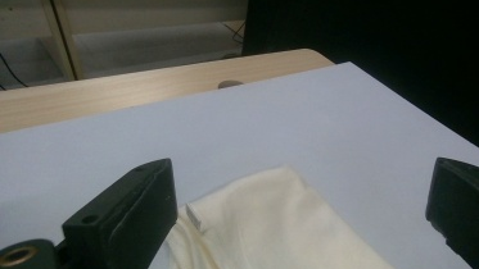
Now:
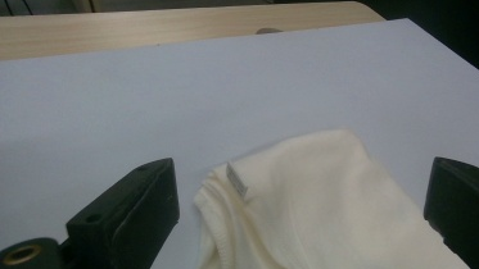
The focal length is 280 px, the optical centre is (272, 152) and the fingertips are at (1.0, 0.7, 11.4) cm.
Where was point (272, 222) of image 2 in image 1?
[224, 246]
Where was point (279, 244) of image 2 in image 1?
[229, 263]
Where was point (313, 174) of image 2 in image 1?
[258, 206]
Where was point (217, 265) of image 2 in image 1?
out of view
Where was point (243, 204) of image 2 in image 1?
[200, 234]
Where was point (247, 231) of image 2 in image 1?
[203, 255]
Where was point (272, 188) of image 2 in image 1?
[224, 220]
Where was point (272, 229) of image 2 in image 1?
[224, 252]
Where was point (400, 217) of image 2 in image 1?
[331, 233]
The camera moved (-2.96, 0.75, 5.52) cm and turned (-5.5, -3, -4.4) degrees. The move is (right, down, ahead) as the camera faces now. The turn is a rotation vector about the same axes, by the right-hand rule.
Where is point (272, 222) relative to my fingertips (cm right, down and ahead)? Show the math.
Same point in image 1: (224, 246)
Lens distortion: small
Without the rotation = (224, 246) rotated by (5.5, 3, 4.4) degrees = (234, 213)
Shift in x = 234 - 272 = -38 px
Pixels from centre = 234 - 272 = -38 px
Depth = (focal length * move right - pixels from centre * move ahead) / shift = (280 * (-2.96) - (-38) * 5.52) / (-38) = (-828.8 - (-209.76)) / (-38) = -619.04 / (-38) = 16.3 cm
Right of the camera = (x - centre x) * depth / focal length = (272 - 272) * 16.3 / 280 = 0.0 cm
Down from the camera = (y - centre y) * depth / focal length = (222 - 152) * 16.3 / 280 = 4.1 cm
Offset = (right, down, depth) - fingertips = (0.0, 4.1, 16.3) - (1.0, 0.7, 11.4) = (-1.0, 3.4, 4.9) cm
If I closed now, would that point be between the fingertips? no
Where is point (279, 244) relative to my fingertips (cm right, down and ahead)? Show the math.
Same point in image 1: (229, 263)
Lens distortion: small
Without the rotation = (229, 263) rotated by (5.5, 3, 4.4) degrees = (238, 229)
Shift in x = 238 - 279 = -41 px
Pixels from centre = 238 - 272 = -34 px
Depth = (focal length * move right - pixels from centre * move ahead) / shift = (280 * (-2.96) - (-34) * 5.52) / (-41) = (-828.8 - (-187.68)) / (-41) = -641.12 / (-41) = 15.6 cm
Right of the camera = (x - centre x) * depth / focal length = (279 - 272) * 15.6 / 280 = 0.4 cm
Down from the camera = (y - centre y) * depth / focal length = (244 - 152) * 15.6 / 280 = 5.1 cm
Offset = (right, down, depth) - fingertips = (0.4, 5.1, 15.6) - (1.0, 0.7, 11.4) = (-0.6, 4.4, 4.2) cm
If I closed now, would that point be between the fingertips? no
